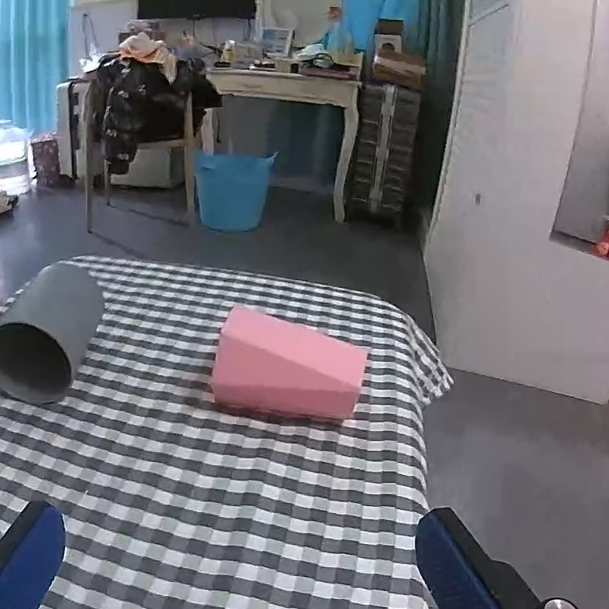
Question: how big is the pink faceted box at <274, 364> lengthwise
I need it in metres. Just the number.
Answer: 0.096

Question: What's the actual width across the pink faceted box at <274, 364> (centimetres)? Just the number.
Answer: 6.1

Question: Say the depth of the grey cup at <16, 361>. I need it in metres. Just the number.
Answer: 0.344

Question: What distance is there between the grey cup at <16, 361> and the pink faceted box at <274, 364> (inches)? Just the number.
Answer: 7.9

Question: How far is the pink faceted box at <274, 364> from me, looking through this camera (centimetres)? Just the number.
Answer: 30.7

